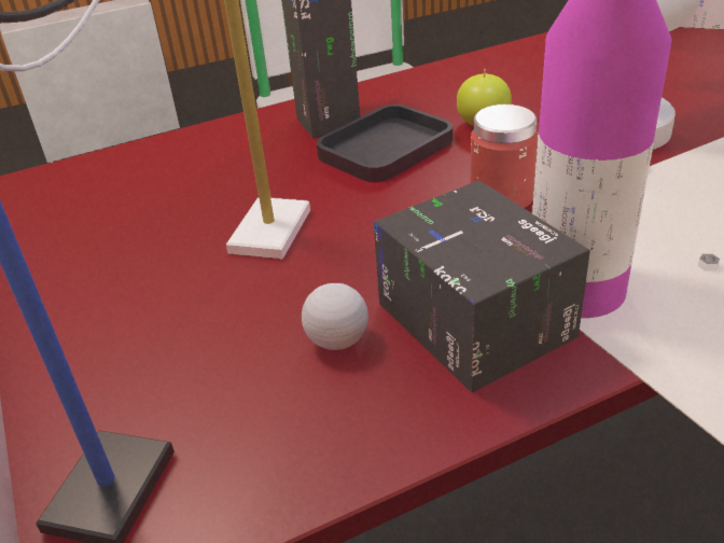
* **the spot at pixel [390, 145] vs the ball at [334, 316] depth delta (centimeters):** 32.4
* **the spot at pixel [507, 182] vs the box at [479, 281] depth delta (centimeters):** 20.9
* **the tray at [385, 142] vs the spot at pixel [473, 222] depth delta (centimeters):** 31.8
* **the spot at pixel [270, 240] vs the spot at pixel [403, 324] depth delta (centimeters):** 10.1
* **the jar at [505, 151] vs the spot at pixel [82, 535] depth delta (centimeters):** 24.5
